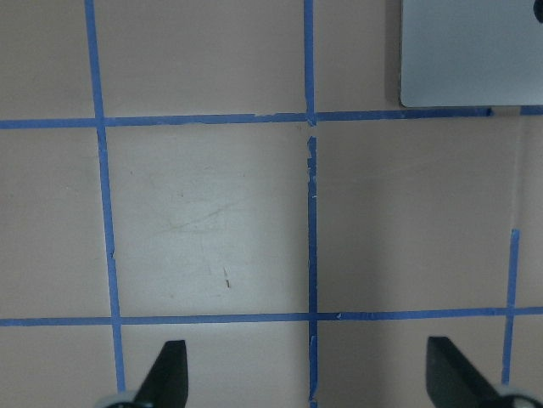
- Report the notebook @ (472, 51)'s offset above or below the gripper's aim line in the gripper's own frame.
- 19.4 centimetres up
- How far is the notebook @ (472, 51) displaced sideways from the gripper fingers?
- 20.2 centimetres to the right
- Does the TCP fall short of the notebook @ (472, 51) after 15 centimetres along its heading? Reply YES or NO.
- YES
